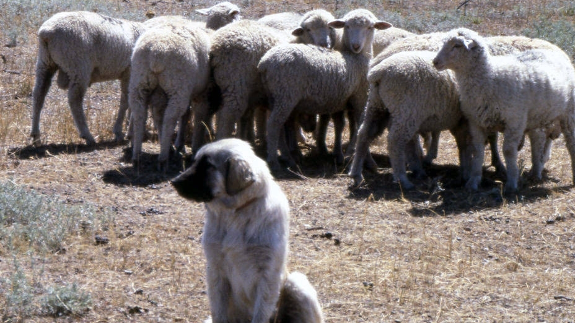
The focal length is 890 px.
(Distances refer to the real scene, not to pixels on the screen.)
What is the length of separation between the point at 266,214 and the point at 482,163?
555cm

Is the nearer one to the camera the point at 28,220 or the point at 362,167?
the point at 28,220

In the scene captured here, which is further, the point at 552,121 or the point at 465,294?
the point at 552,121

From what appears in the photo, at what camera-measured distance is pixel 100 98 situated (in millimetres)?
14247

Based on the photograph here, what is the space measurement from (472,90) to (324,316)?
4171 millimetres

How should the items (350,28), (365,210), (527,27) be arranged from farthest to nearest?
(527,27) > (350,28) > (365,210)

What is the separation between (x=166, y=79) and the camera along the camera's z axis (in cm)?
1025

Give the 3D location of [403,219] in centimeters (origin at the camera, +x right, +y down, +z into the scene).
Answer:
(119, 60, 920)

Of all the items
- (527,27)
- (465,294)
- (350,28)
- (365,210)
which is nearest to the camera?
(465,294)

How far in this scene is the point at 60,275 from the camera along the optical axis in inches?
278

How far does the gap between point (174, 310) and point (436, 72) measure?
491 cm

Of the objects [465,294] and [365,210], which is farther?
[365,210]

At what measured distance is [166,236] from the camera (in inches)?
328

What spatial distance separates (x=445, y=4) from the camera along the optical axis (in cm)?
2290

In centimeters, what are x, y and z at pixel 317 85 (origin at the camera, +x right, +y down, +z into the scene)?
(36, -92, 1086)

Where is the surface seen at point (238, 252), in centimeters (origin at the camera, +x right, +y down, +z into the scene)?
(-30, 56, 542)

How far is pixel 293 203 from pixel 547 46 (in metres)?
3.73

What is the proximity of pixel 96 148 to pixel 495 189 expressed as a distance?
197 inches

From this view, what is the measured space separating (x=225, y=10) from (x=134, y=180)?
150 inches

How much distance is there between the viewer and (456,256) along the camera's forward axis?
807 centimetres

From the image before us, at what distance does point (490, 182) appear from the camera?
10.5m

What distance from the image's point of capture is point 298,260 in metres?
7.84

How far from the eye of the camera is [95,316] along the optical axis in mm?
6295
